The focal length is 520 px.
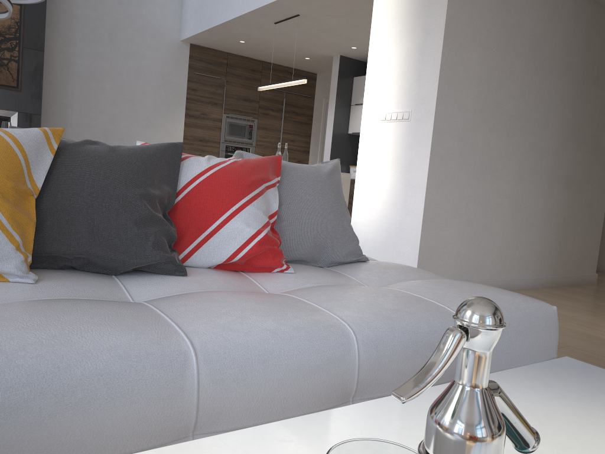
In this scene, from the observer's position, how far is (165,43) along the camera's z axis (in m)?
7.23

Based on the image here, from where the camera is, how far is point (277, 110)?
8.38m

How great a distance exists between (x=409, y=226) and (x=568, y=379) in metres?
2.82

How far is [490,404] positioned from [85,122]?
7301 millimetres

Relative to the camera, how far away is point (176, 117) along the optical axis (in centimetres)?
746

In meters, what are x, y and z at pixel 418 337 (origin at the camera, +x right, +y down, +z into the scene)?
(0.30, 0.29, 1.37)

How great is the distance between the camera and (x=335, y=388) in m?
1.22

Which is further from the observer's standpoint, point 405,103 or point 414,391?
point 405,103

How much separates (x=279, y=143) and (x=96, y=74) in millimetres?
2823

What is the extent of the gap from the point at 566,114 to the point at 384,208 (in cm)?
192

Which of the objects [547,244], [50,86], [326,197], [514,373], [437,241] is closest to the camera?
[514,373]

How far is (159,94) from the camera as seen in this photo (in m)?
7.27

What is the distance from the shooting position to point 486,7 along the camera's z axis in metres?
3.71

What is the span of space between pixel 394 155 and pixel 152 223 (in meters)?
2.63

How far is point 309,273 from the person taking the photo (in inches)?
70.3

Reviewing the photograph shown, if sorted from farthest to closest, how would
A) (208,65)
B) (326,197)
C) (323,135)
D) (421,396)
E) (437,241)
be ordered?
(323,135) → (208,65) → (437,241) → (326,197) → (421,396)

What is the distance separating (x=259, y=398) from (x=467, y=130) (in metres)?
3.15

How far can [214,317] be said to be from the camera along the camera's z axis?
3.86ft

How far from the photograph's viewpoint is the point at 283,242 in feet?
6.22

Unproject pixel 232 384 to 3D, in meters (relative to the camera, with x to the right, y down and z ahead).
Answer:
(-0.14, 0.32, 1.06)

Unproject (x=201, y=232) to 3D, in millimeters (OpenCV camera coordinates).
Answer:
(-323, 18, 1670)

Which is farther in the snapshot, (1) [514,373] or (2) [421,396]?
(1) [514,373]
